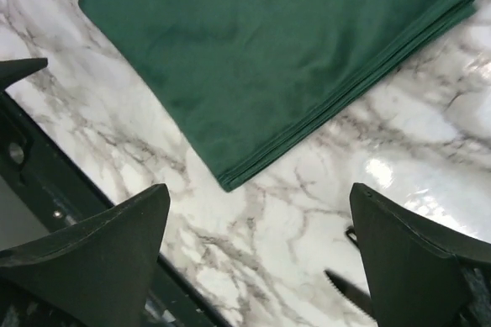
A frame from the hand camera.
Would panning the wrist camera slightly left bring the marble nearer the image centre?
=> no
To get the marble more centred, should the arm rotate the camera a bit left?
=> no
